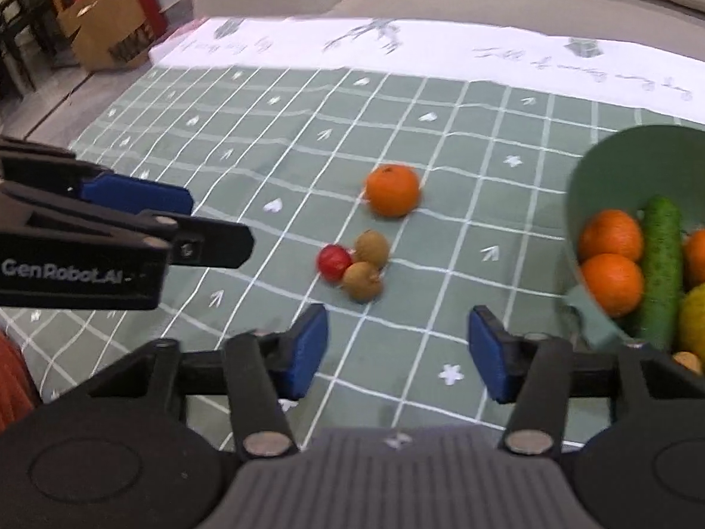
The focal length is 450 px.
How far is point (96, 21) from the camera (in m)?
1.494
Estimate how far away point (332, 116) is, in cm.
46.6
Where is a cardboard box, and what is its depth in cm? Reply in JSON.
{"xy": [106, 28], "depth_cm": 152.4}
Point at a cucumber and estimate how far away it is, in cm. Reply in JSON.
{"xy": [662, 260], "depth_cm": 25.8}
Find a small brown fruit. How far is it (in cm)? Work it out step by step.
Location: (361, 281)
Opposite edges: (350, 266), (374, 298)
Span in pixels = √((374 − 350)² + (298 − 266)²) = 40 px
Physical span ≈ 2.7 cm
Distance from the camera = focal length × physical span / span in pixels = 450 × 2.7 / 40 = 30.4 cm
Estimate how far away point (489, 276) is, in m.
0.314
